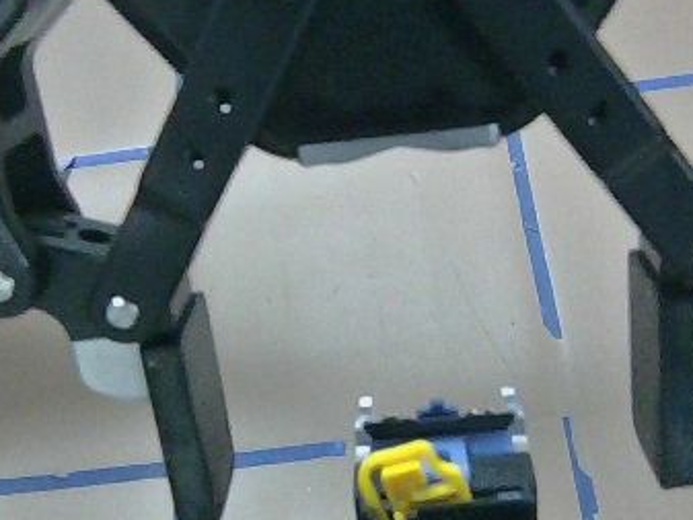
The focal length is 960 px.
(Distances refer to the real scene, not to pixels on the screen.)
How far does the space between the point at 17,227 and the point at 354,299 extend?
1.578 ft

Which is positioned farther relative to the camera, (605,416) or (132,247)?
(605,416)

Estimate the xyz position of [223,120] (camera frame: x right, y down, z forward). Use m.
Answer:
(-0.018, -0.020, 0.139)

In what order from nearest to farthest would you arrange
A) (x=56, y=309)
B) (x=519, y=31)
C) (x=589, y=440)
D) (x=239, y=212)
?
1. (x=519, y=31)
2. (x=56, y=309)
3. (x=589, y=440)
4. (x=239, y=212)

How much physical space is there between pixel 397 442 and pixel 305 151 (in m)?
0.06

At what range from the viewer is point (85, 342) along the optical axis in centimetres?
15.9

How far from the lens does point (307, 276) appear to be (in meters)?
0.64

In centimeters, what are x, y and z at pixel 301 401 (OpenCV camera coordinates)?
(-2.8, 8.9, 59.9)

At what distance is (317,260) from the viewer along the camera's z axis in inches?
25.48

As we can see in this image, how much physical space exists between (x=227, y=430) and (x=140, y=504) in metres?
0.42

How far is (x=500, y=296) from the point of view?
0.62m

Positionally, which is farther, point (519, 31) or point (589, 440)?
point (589, 440)

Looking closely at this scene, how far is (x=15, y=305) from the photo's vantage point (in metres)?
0.15

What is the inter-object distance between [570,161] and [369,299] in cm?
17.2

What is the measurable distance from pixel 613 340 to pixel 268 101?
49.2 cm

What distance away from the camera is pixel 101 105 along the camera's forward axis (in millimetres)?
737

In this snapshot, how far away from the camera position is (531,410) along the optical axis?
57.8cm

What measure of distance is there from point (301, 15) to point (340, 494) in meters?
0.47

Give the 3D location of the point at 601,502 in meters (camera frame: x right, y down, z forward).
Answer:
(0.147, 0.140, 0.546)

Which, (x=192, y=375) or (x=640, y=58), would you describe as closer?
(x=192, y=375)

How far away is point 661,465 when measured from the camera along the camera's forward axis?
0.566 ft

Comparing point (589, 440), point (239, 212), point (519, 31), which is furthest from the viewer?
point (239, 212)

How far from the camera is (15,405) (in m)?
0.62
